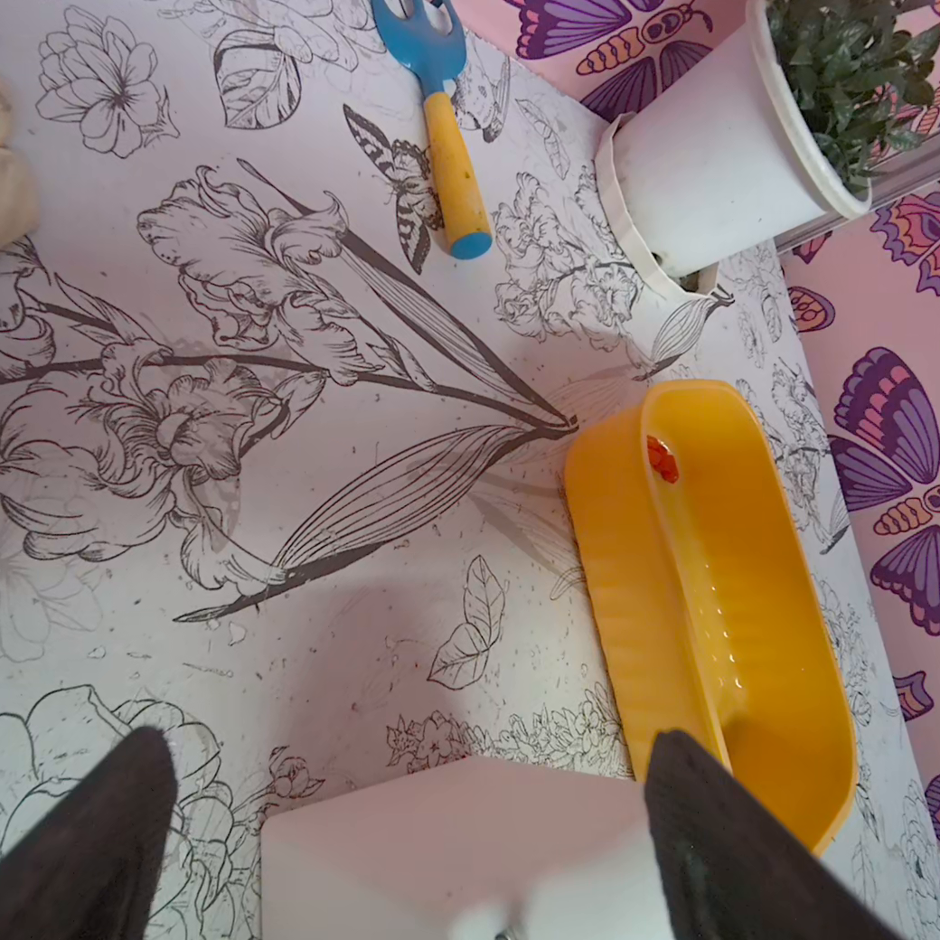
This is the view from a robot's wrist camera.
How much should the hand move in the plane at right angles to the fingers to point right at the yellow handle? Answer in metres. 0.023 m to the right, 0.050 m up
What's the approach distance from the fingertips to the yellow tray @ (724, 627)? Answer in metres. 0.263 m
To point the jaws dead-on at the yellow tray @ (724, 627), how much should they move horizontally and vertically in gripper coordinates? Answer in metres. 0.222 m to the right, 0.232 m down
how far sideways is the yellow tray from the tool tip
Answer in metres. 0.222 m to the right
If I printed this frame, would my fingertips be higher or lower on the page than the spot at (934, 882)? higher
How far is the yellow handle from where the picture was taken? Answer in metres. 0.360 m
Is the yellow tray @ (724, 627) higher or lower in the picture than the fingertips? higher
